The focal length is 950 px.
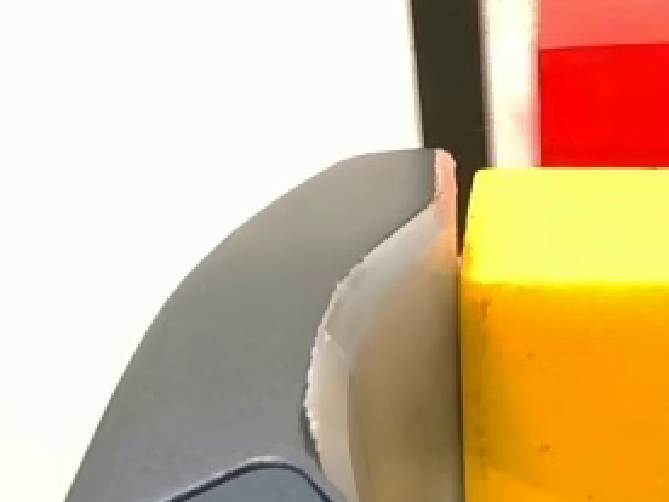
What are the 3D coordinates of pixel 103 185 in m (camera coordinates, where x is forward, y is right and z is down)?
(0.261, -0.061, -0.017)

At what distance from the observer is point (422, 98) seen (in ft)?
0.76

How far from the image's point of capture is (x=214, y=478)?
2.95 inches

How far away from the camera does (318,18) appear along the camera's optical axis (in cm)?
22.7

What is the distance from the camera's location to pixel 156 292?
0.28 m

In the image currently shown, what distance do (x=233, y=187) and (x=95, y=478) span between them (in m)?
0.18

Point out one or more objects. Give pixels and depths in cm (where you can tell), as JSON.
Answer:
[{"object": "red cube", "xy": [638, 78], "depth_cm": 17.9}, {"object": "yellow cube", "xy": [621, 345]}]

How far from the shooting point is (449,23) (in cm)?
22.1

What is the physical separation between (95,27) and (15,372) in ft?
0.38

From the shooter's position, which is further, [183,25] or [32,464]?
[32,464]

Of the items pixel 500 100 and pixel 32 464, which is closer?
pixel 500 100

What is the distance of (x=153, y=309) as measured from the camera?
0.918 ft

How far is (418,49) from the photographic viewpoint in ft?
0.74

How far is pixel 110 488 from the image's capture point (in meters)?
0.08

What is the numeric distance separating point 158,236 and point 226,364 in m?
0.18

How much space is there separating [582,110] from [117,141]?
12.6 centimetres

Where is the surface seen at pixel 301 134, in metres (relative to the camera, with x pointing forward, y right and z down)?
(0.243, -0.008, -0.029)
